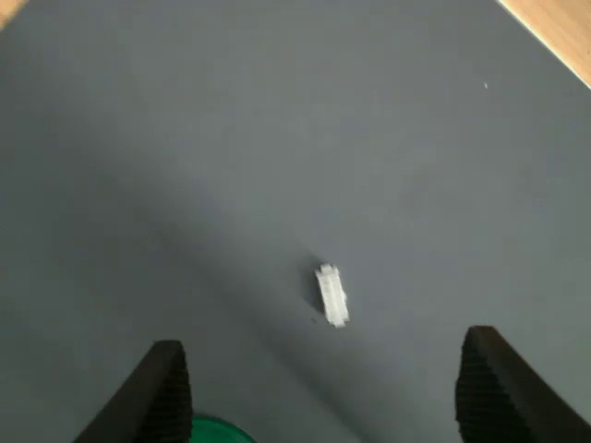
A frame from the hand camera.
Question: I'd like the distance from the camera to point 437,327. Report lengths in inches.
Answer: Somewhere near 12 inches.

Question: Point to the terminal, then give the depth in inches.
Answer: 331,294, 11 inches

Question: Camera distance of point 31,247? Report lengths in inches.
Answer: Roughly 11 inches.

